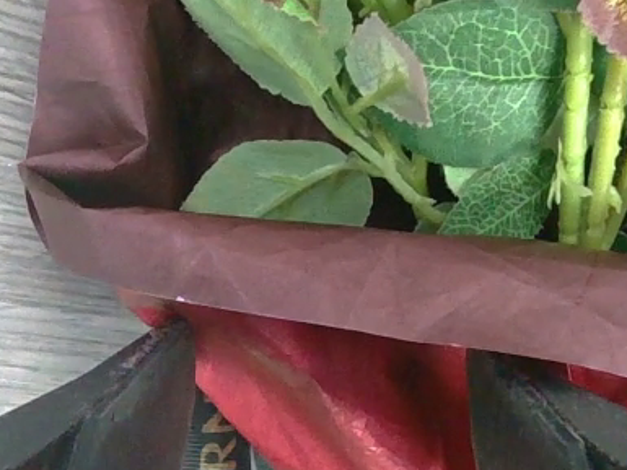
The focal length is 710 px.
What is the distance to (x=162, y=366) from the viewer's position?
11.9cm

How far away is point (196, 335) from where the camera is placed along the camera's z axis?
14.2 centimetres

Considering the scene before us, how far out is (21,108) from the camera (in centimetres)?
13.1

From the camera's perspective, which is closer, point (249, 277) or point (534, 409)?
point (534, 409)

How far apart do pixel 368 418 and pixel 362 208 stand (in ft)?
0.132

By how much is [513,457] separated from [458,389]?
41mm

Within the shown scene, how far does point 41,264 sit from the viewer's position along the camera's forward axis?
140mm

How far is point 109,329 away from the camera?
0.150 meters

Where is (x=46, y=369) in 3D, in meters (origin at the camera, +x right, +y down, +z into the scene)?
(-0.055, 0.028, 0.146)

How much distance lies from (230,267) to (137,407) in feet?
0.085

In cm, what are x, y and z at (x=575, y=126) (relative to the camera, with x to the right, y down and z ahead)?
(4.3, -1.8, 11.3)

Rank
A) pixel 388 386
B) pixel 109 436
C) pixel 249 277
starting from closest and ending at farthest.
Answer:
pixel 109 436 → pixel 249 277 → pixel 388 386

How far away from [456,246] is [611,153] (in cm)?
3.0

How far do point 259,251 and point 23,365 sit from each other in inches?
2.48

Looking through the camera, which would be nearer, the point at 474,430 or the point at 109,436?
the point at 109,436

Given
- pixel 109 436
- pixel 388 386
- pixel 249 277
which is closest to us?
pixel 109 436

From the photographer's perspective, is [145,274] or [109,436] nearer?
[109,436]

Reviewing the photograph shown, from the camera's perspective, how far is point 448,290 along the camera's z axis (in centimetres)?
11.1

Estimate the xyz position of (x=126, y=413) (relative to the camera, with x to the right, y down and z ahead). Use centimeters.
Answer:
(-2.6, 2.5, 10.0)

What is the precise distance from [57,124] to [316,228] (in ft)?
0.153

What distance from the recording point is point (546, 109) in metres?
0.115

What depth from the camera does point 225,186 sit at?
12.7cm

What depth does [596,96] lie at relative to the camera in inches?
4.45
